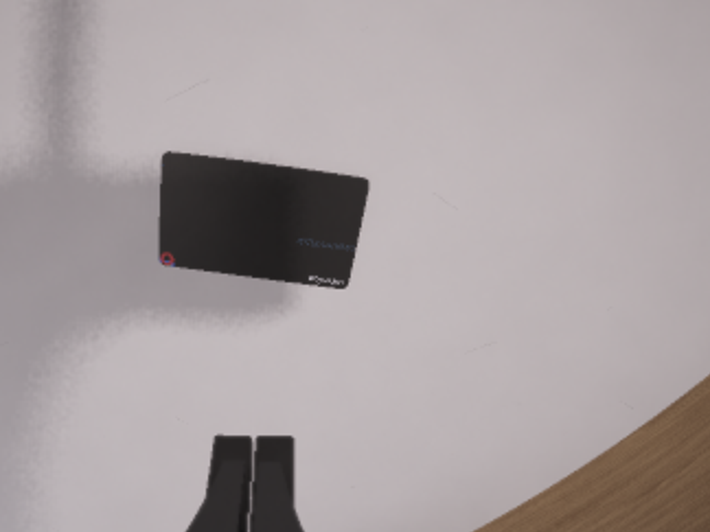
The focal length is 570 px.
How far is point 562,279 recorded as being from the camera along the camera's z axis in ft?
0.852

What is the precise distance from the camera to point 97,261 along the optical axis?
0.240m

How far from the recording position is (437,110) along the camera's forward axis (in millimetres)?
216

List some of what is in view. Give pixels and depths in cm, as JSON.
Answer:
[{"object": "card", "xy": [259, 220], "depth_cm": 23.4}]

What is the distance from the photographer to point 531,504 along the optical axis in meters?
1.526

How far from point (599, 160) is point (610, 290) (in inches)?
2.77

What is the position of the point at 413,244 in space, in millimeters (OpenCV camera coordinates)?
(25, -10, 245)

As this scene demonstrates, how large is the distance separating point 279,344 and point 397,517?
0.538ft

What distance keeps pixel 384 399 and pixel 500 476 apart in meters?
0.107

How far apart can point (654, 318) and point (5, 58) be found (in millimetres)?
336

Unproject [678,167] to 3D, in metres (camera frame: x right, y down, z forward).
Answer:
(0.152, -0.046, 0.233)

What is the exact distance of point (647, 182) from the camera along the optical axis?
236 millimetres

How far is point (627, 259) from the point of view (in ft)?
0.841

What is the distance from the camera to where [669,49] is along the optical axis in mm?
205

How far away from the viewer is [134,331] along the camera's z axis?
26.1 cm
